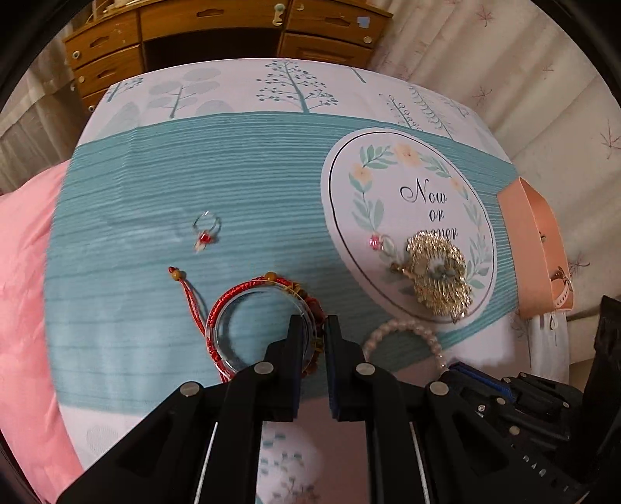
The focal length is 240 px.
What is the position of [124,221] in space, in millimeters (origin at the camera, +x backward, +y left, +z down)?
(-128, 129, -29)

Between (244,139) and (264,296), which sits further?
(244,139)

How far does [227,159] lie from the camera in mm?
161

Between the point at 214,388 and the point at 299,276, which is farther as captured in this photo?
the point at 299,276

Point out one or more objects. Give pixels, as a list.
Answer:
- red cord bracelet [233,306]
- pink quilt [23,310]
- wooden dresser [217,27]
- small pink-stone ring [379,244]

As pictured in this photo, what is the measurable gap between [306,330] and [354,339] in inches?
1.46

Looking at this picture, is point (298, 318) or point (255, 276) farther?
point (255, 276)

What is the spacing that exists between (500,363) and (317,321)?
0.666 feet

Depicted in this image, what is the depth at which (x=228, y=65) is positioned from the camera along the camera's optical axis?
0.669ft

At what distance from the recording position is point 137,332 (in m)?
0.112

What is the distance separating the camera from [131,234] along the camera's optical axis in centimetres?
12.7

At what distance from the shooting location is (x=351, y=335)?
14.2 centimetres

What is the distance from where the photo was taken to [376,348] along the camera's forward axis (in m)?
0.143

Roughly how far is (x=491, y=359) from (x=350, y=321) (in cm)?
15.7

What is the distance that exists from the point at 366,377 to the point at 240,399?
0.042m

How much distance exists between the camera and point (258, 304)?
135mm

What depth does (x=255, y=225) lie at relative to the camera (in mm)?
150

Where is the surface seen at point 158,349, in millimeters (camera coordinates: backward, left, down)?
(-112, 87, 50)
